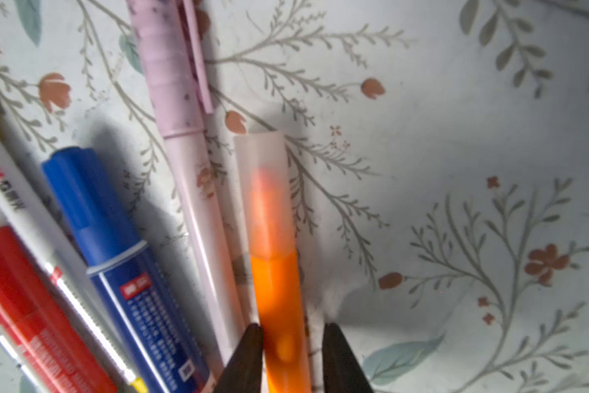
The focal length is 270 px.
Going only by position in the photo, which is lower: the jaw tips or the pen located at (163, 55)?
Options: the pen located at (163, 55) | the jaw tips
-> the jaw tips
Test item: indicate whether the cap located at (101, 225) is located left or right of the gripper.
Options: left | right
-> left
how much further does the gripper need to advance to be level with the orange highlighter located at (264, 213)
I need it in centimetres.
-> 0.9 cm
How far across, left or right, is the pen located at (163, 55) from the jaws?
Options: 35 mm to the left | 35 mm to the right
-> 35 mm to the left
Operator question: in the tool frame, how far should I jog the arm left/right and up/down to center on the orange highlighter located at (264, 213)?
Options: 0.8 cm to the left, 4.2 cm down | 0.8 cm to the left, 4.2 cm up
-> 0.8 cm to the left, 4.2 cm up
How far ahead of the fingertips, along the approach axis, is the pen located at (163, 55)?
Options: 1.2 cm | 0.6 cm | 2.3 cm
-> 2.3 cm
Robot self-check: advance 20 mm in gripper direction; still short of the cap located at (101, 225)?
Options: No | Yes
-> No
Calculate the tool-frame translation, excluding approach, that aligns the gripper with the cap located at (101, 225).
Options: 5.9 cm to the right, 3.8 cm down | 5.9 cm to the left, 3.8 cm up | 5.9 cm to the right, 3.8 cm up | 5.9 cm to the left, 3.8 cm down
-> 5.9 cm to the left, 3.8 cm up
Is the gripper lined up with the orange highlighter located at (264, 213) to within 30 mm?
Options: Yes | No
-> No
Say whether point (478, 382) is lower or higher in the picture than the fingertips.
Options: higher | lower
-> lower
